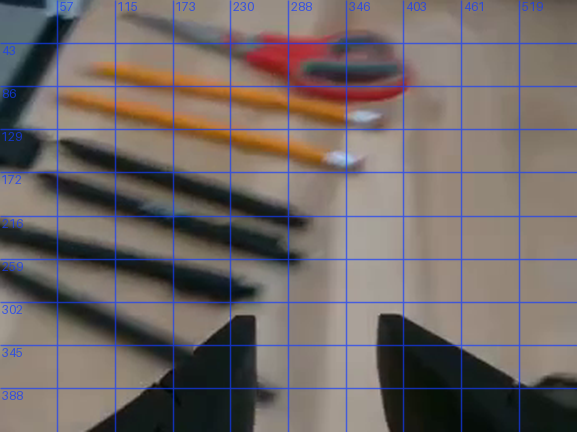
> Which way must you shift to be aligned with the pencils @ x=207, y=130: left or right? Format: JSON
{"result": "left"}
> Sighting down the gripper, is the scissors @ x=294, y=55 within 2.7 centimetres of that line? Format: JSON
{"result": false}
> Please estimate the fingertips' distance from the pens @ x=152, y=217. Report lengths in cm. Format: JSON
{"result_cm": 16.9}
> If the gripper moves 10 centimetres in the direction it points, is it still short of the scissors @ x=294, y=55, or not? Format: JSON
{"result": true}
